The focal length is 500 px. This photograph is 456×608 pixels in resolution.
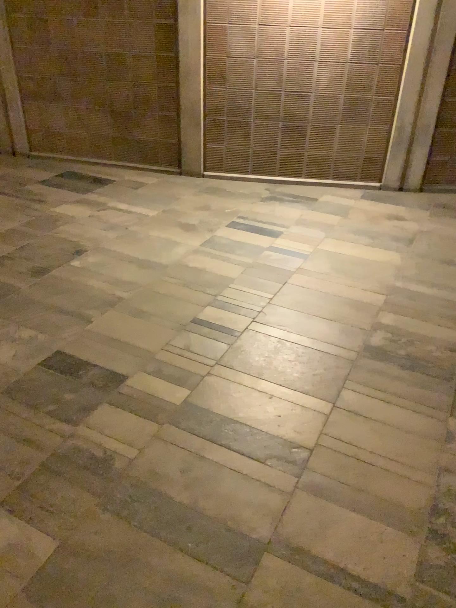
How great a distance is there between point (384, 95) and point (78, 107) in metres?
2.85

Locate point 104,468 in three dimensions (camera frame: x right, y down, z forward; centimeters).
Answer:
(-47, 65, 192)

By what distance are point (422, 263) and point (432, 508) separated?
6.64 feet

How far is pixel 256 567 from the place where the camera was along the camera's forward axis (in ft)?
5.28

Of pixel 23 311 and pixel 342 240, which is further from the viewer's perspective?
pixel 342 240

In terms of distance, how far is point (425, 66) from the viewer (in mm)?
4184

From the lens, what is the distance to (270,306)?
2949 mm

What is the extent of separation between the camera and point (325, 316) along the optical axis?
9.43ft

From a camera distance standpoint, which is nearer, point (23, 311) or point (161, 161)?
point (23, 311)

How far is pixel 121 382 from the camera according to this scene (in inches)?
92.7

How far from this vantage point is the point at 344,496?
184cm

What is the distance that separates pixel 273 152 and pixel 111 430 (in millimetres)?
3406

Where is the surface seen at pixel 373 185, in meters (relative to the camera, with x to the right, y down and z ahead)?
(1.37, -1.06, 4.75)

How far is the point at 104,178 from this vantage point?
4.80 m

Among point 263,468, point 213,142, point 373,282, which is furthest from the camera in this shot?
point 213,142

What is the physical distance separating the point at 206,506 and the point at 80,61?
4.32 metres

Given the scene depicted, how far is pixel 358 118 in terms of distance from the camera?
4.48 metres

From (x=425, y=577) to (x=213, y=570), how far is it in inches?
26.3

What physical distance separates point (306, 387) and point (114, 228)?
7.08 feet

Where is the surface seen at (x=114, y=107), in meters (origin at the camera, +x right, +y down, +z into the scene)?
(-1.08, -1.81, 4.80)

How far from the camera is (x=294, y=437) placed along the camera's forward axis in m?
2.08

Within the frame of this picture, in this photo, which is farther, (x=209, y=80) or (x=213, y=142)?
(x=213, y=142)

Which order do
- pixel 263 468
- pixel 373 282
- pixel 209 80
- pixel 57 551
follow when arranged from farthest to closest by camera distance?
pixel 209 80 → pixel 373 282 → pixel 263 468 → pixel 57 551
